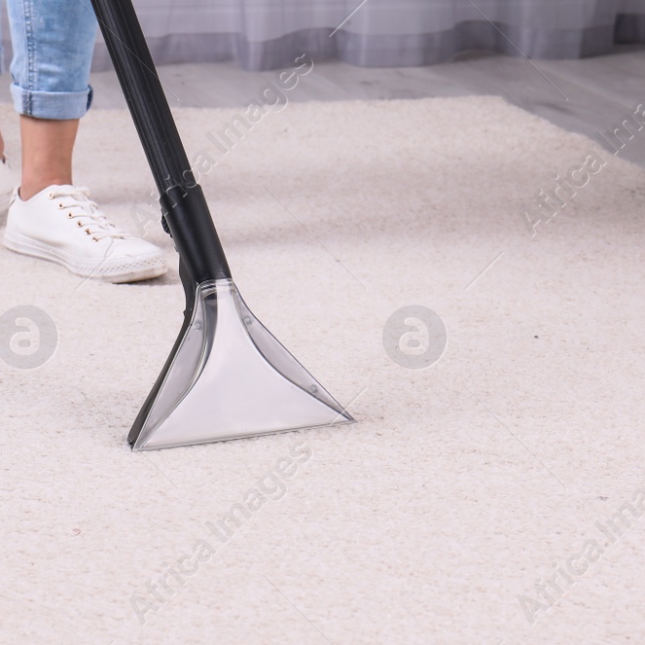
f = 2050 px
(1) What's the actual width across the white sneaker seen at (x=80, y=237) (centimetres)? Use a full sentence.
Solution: The white sneaker seen at (x=80, y=237) measures 11 centimetres across.
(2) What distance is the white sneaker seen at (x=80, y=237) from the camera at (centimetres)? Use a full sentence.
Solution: The z-distance from the camera to the white sneaker seen at (x=80, y=237) is 282 centimetres.
